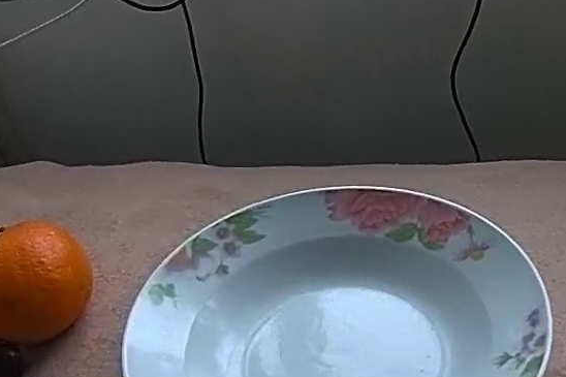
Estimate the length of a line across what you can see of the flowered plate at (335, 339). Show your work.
Real size ≈ 17.3 cm
Opposite edges: (123, 342), (551, 342)
Size in pixels = 551 − 123 = 428 px
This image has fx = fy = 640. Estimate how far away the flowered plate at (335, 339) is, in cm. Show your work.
Distance from the camera = focal length × real size ÷ size in pixels = 640 × 17.3 ÷ 428 = 25.9 cm
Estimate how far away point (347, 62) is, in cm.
50.0
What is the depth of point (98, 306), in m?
0.327
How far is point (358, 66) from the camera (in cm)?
50.1
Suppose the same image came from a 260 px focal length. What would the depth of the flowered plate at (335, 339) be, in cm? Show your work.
Distance from the camera = focal length × real size ÷ size in pixels = 260 × 17.3 ÷ 428 = 10.5 cm
